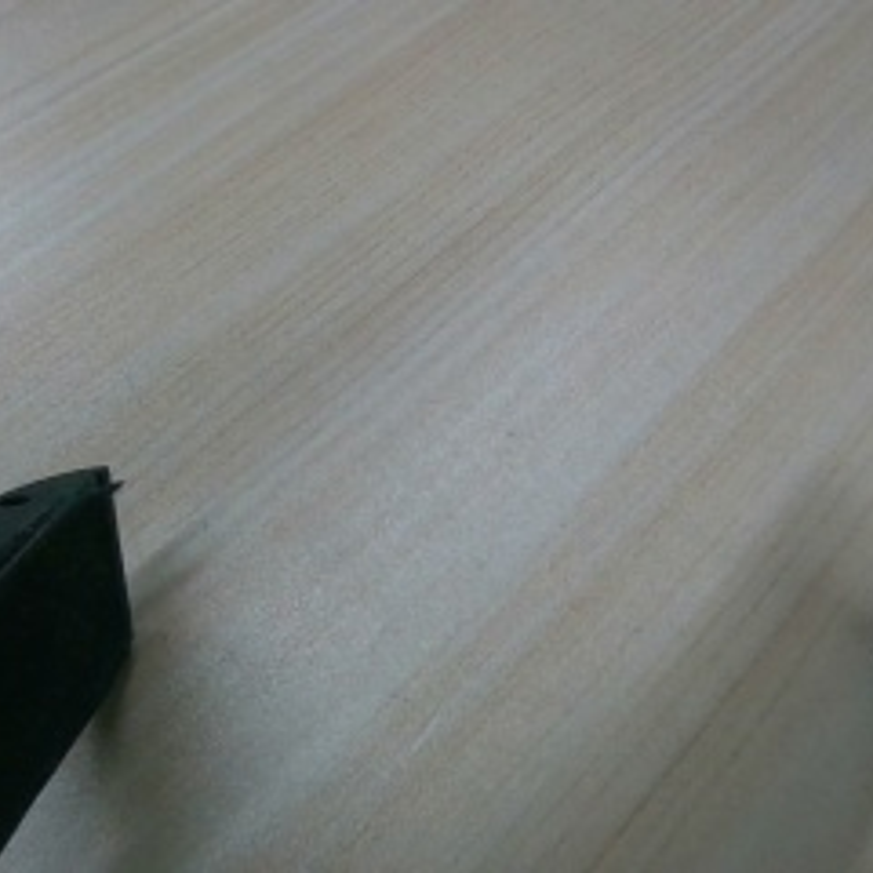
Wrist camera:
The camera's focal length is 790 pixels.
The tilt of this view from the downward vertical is 28°.
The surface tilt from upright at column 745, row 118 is 90°.
